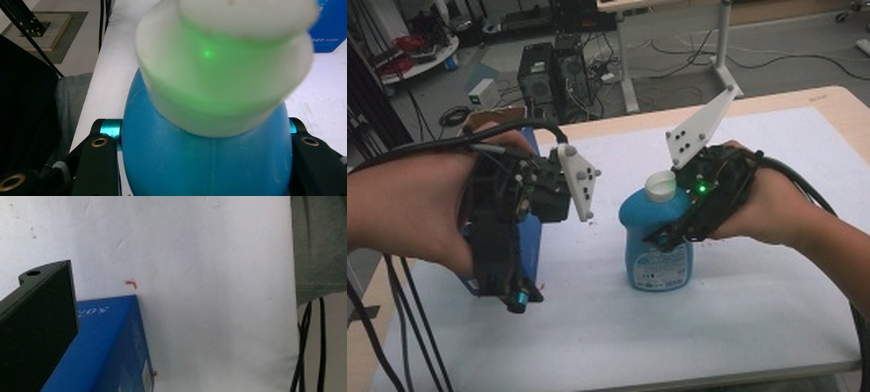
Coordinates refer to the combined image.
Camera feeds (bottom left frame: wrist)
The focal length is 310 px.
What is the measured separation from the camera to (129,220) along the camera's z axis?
259 mm

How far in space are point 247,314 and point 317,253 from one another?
0.16 metres

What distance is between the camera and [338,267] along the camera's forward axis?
37.5 cm

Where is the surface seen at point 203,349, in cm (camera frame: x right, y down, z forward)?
(2.9, 5.3, 30.1)

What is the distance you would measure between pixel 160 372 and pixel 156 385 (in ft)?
0.05

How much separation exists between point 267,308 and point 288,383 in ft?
0.28

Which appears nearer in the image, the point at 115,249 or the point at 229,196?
the point at 229,196

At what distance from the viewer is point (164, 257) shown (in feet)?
0.88

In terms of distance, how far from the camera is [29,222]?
0.870ft

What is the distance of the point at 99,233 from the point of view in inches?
10.42

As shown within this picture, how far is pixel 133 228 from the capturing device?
261 mm

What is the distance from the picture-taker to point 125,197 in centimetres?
25.2

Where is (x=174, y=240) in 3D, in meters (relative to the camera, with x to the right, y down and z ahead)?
(0.001, -0.046, 0.262)

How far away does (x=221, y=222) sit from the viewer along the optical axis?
25.4cm

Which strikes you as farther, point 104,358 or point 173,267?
point 173,267

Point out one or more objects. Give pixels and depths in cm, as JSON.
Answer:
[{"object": "blue box", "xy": [105, 378], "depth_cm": 18.6}]

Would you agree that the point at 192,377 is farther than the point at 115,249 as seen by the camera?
Yes

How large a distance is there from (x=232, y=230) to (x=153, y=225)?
0.221ft
